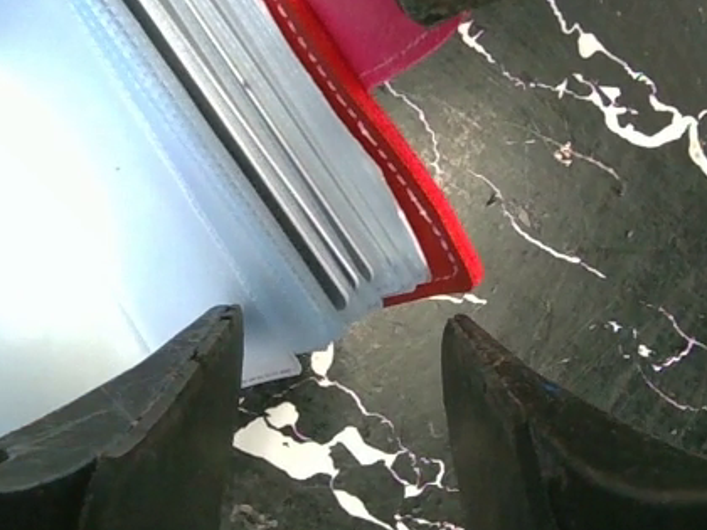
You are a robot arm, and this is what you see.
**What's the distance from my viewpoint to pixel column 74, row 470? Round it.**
3 inches

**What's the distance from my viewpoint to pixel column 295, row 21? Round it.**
4 inches

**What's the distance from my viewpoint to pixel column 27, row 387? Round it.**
6 inches

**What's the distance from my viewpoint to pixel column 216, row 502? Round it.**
5 inches

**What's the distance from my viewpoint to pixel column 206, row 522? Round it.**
5 inches

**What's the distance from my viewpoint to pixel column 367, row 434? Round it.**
8 inches

